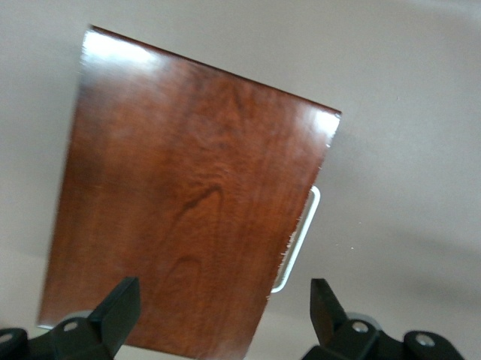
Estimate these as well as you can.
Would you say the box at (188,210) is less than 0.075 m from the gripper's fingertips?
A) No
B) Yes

A) No

